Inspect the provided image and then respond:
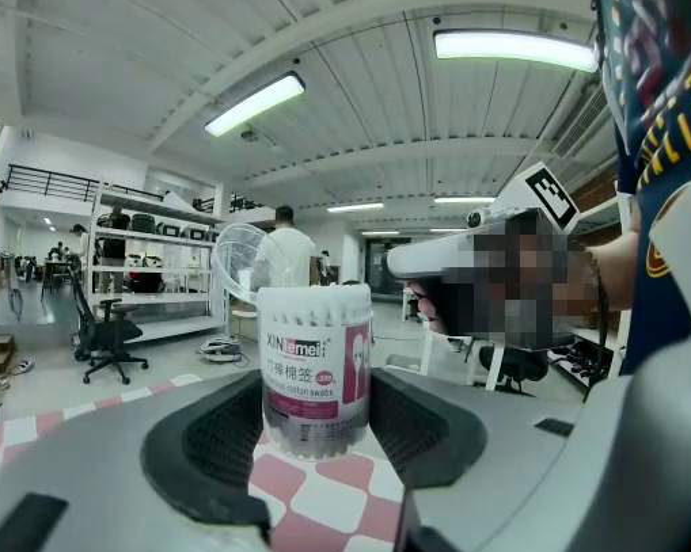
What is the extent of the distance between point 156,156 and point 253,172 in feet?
5.65

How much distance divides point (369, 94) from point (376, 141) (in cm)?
87.0

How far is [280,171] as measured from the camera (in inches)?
130.45

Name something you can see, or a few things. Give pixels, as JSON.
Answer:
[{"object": "cotton swab container", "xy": [314, 366]}, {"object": "clear lid", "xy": [242, 257]}]

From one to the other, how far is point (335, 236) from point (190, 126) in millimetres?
4422

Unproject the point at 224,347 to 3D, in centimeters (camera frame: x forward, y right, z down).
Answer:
(191.7, -128.6, 79.3)

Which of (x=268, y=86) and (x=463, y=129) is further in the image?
(x=463, y=129)

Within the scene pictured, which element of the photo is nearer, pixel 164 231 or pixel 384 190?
pixel 164 231

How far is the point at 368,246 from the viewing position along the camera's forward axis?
652.0cm

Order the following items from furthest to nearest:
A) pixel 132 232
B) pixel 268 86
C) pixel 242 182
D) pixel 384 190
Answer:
pixel 384 190
pixel 242 182
pixel 132 232
pixel 268 86

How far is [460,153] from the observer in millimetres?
2409

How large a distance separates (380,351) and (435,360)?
0.75m

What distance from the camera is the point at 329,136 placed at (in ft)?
7.98

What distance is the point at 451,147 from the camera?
235.4 centimetres

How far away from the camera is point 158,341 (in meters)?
2.03

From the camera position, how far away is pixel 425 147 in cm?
246.6

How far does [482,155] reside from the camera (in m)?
2.33

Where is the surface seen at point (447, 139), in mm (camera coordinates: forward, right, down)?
(2332, 1395, -1790)
